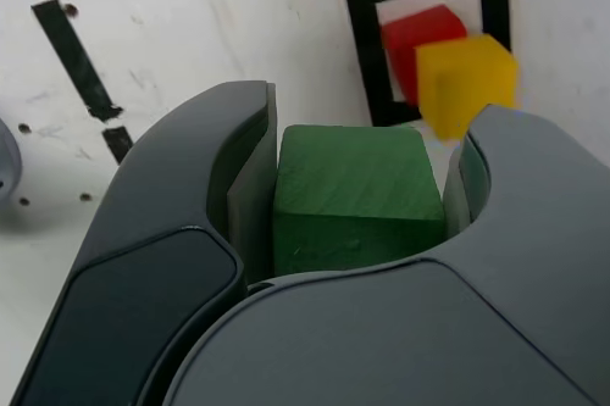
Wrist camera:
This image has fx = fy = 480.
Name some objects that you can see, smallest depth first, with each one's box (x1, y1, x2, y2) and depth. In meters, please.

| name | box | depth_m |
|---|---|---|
| yellow cube | [416, 34, 517, 139] | 0.232 |
| red cube | [382, 5, 467, 106] | 0.273 |

